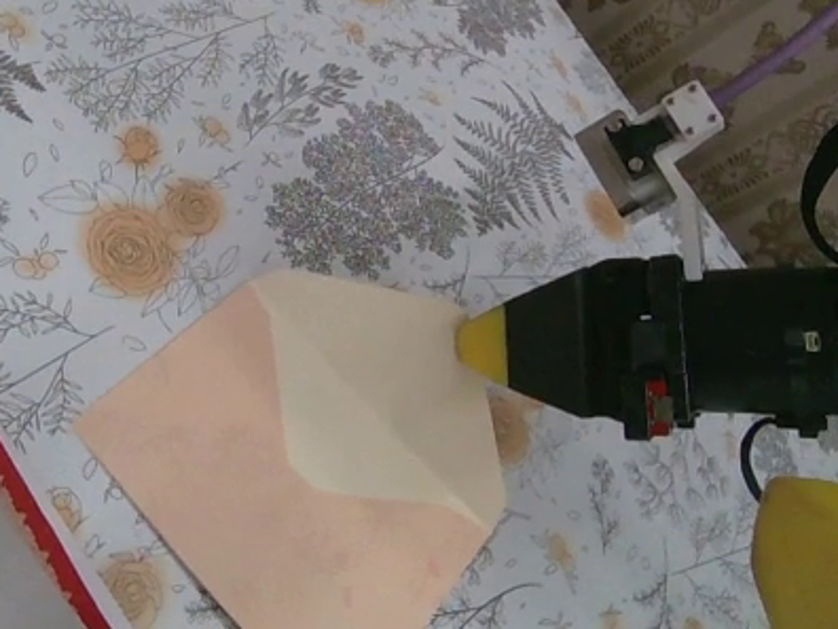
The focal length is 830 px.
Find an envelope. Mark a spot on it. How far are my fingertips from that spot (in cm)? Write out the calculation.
Where the fingertips would meet: at (332, 529), depth ≈ 9.4 cm
Envelope: at (301, 443), depth ≈ 36.6 cm
Ahead = object depth - fingertip depth = 36.6 - 9.4 = 27.2 cm
Right of the fingertips ≈ -0.8 cm
Down from the fingertips ≈ 6.1 cm
Straight-line distance = sqrt(ahead^2 + right^2 + down^2) = sqrt(27.2^2 + (-0.8)^2 + 6.1^2) = 27.9 cm
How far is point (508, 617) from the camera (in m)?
0.391
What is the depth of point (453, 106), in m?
0.548
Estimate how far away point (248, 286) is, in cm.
39.4
